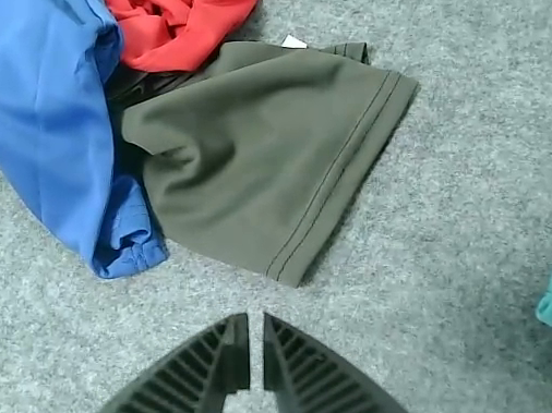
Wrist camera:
<question>From this photo, how wide is the olive shirt at (256, 167)? Answer in centimetres. Return JSON.</question>
<answer>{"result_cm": 13.5}</answer>
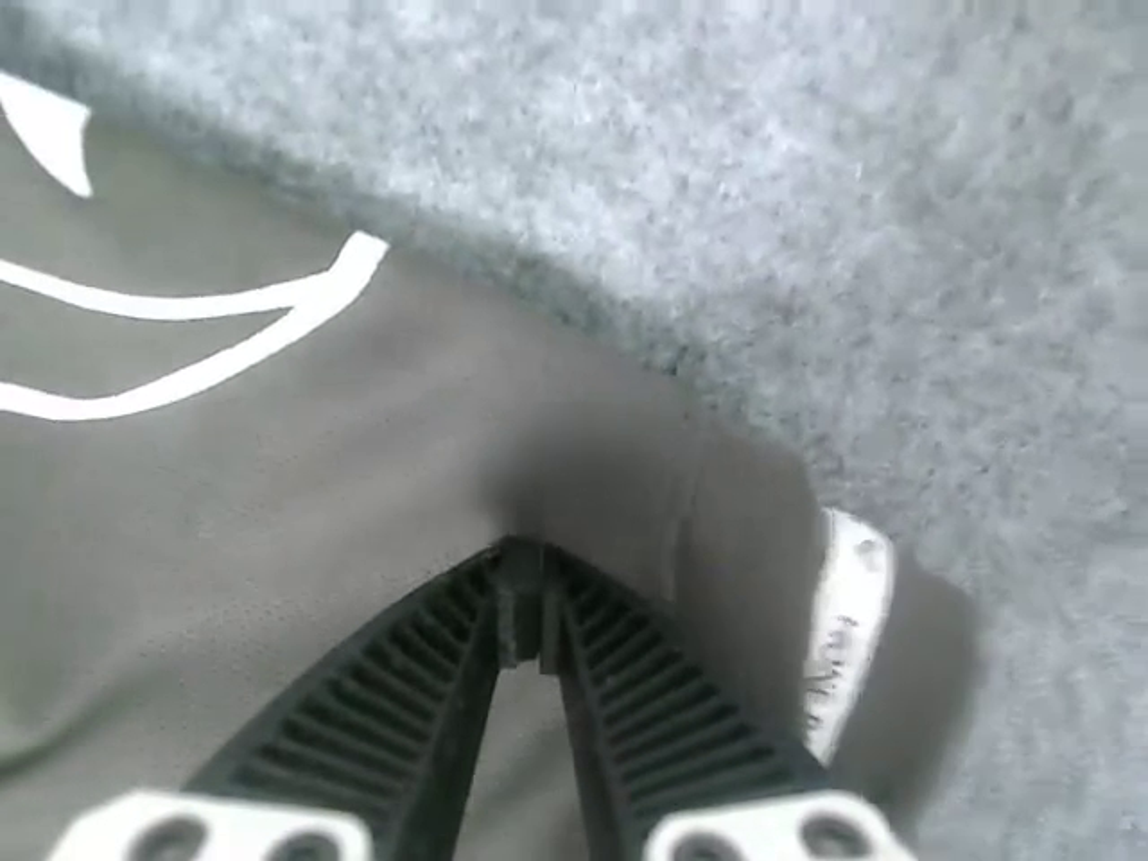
<question>From this photo, how wide is the white label? Answer in centimetres. Return JSON.</question>
<answer>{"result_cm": 1.2}</answer>
